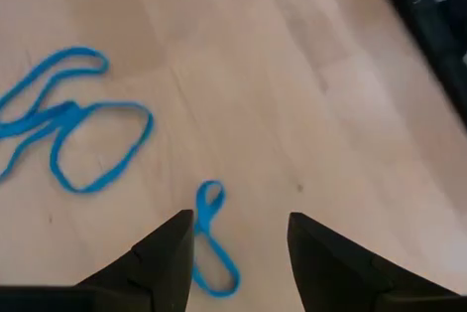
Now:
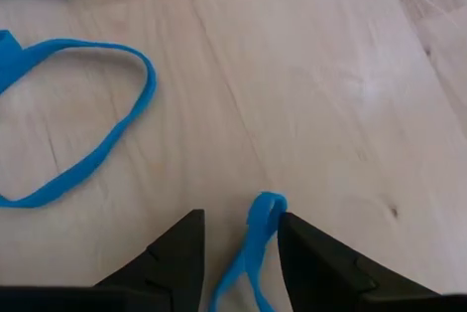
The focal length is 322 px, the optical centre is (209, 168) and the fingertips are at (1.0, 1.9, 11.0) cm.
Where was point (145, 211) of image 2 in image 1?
[151, 196]
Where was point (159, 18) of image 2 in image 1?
[153, 84]
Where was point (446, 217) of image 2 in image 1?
[335, 188]
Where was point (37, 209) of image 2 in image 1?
[92, 194]
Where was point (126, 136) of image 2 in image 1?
[138, 153]
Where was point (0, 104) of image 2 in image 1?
[70, 139]
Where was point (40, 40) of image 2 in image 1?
[89, 103]
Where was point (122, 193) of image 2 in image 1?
[137, 186]
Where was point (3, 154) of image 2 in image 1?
[73, 165]
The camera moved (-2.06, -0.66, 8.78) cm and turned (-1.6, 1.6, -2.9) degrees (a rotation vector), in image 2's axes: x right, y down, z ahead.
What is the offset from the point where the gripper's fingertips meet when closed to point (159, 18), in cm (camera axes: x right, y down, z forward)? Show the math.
Match in image 1: (153, 84)
Lens distortion: small
Without the rotation = (153, 84) rotated by (1.6, -1.6, 2.9) degrees = (148, 71)
Parallax in y = 71 − 18 = 53 px
Pixels from centre = 71 − 168 = -97 px
Depth = (focal length × move down − pixels from centre × move ahead) / parallax = (322 × (-0.66) − (-97) × 8.78) / 53 = (-212.52 − (-851.66)) / 53 = 639.14 / 53 = 12.1 cm
Right of the camera = (x − centre x) × depth / focal length = (159 − 209) × 12.1 / 322 = -1.9 cm
Down from the camera = (y − centre y) × depth / focal length = (18 − 168) × 12.1 / 322 = -5.6 cm
From the fingertips = (right, down, depth) − fingertips = (-1.9, -5.6, 12.1) − (1.0, 1.9, 11.0) = (-2.9, -7.5, 1.1) cm
Between the fingers? no
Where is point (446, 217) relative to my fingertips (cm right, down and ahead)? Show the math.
Match in image 1: (335, 188)
Lens distortion: small
Without the rotation = (335, 188) rotated by (1.6, -1.6, 2.9) degrees = (324, 185)
Parallax in x = 324 − 446 = -122 px
Pixels from centre = 324 − 209 = 115 px
Depth = (focal length × move right − pixels from centre × move ahead) / parallax = (322 × (-2.06) − 115 × 8.78) / (-122) = (-663.32 − 1009.7) / (-122) = -1673.02 / (-122) = 13.7 cm
Right of the camera = (x − centre x) × depth / focal length = (446 − 209) × 13.7 / 322 = 10.1 cm
Down from the camera = (y − centre y) × depth / focal length = (217 − 168) × 13.7 / 322 = 2.1 cm
From the fingertips = (right, down, depth) − fingertips = (10.1, 2.1, 13.7) − (1.0, 1.9, 11.0) = (9.1, 0.2, 2.7) cm
Between the fingers? no
